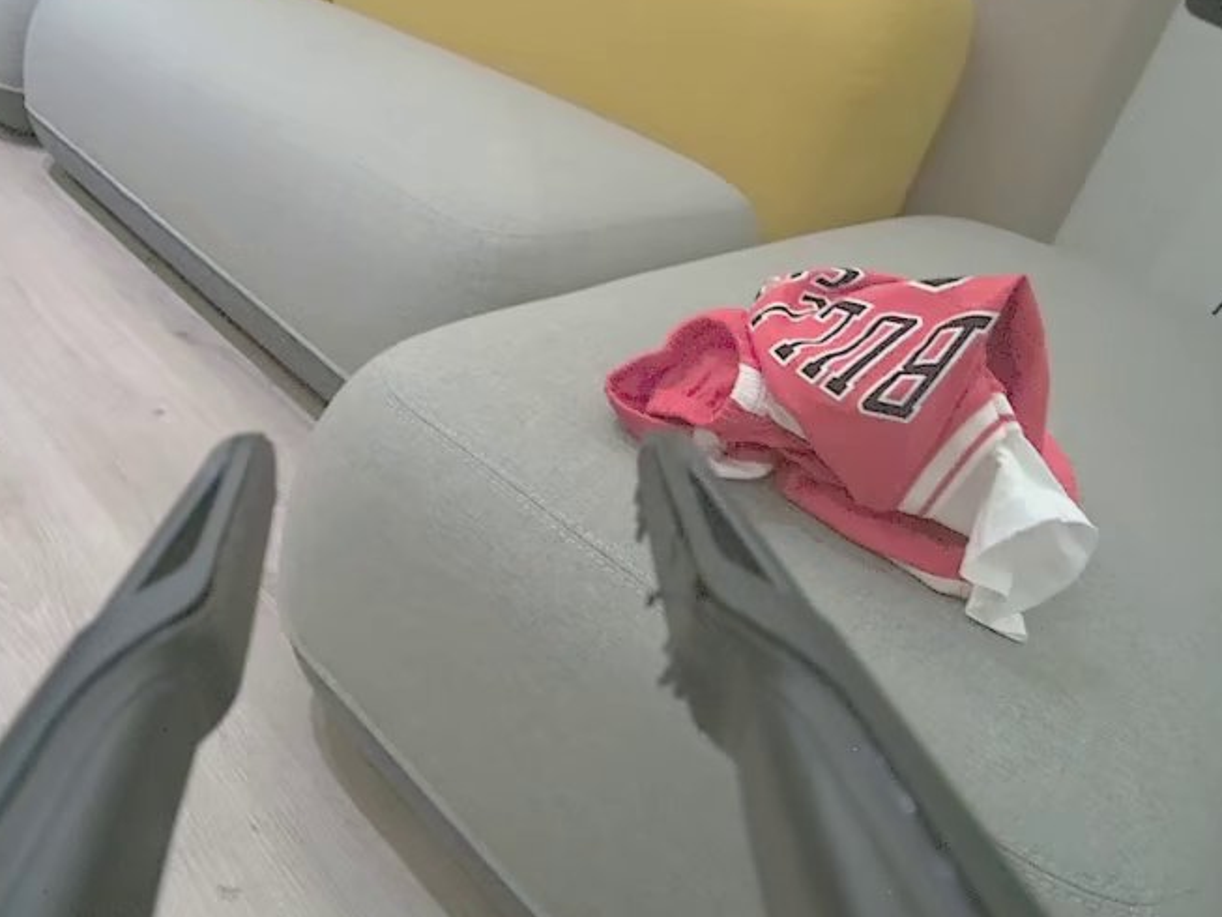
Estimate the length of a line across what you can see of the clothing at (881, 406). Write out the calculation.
True size ≈ 14.0 cm
Opposite edges: (820, 520), (950, 279)
Apparent size = √((950 - 820)² + (520 - 279)²) = 274 px
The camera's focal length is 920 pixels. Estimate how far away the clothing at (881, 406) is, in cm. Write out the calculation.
Depth = focal length · true size / apparent size = 920 · 14.0 / 274 = 47.0 cm
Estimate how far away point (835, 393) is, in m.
0.447
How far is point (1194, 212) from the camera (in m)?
1.315
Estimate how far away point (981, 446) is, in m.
0.421
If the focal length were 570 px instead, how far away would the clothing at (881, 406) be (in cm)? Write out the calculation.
Depth = focal length · true size / apparent size = 570 · 14.0 / 274 = 29.1 cm
